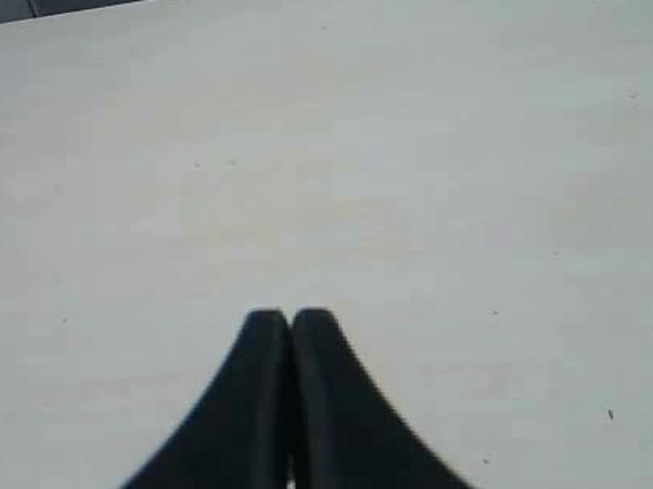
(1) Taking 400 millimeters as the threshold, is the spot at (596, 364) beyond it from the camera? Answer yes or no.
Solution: No.
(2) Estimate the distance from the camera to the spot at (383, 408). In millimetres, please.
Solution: 90 millimeters.
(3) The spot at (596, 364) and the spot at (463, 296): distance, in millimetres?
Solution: 60 millimeters.
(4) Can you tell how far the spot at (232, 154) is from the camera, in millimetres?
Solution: 450 millimeters.
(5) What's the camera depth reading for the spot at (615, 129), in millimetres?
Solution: 421 millimeters.
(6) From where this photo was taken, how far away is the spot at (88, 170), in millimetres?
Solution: 459 millimeters.
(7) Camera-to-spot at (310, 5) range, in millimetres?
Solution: 589 millimeters.
